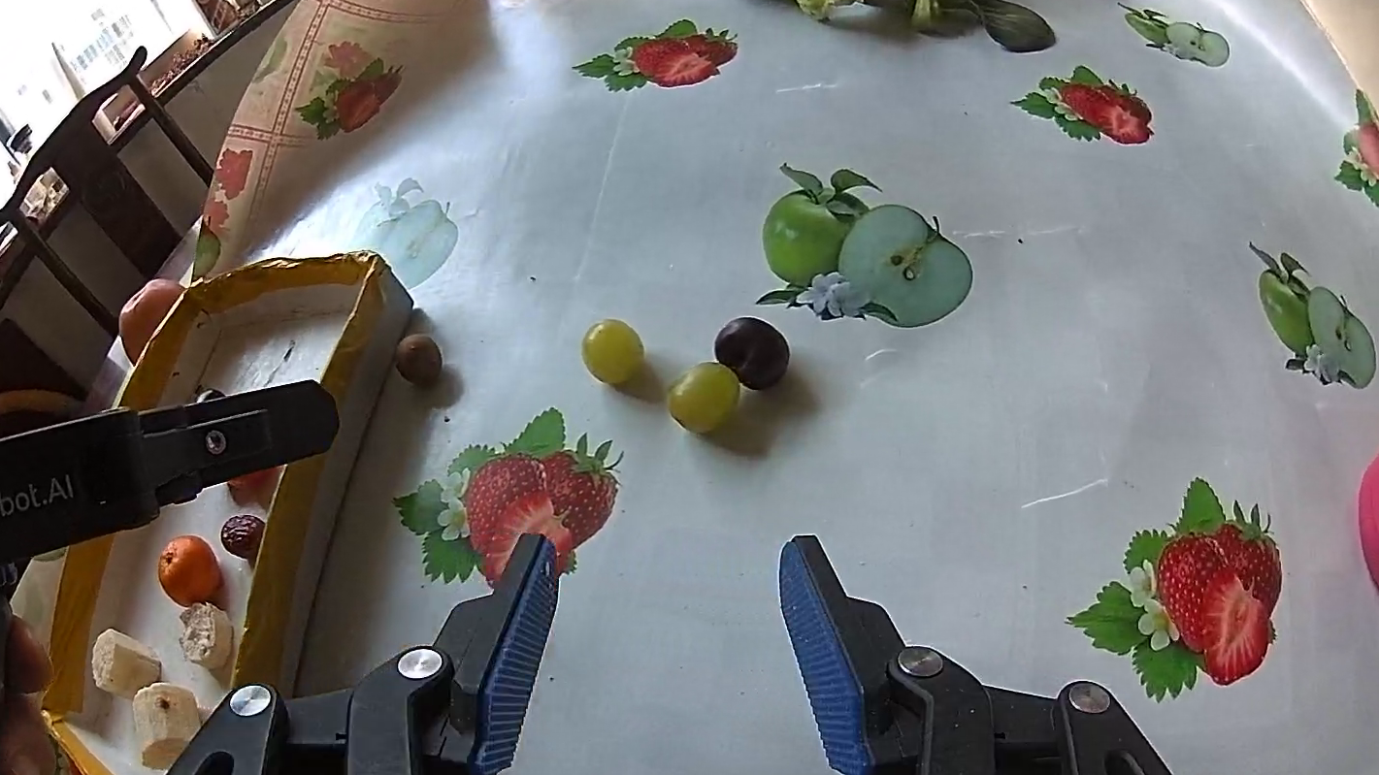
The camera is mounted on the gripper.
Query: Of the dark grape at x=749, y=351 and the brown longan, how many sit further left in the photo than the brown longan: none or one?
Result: none
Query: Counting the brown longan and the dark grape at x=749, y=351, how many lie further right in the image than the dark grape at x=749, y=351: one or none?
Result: none
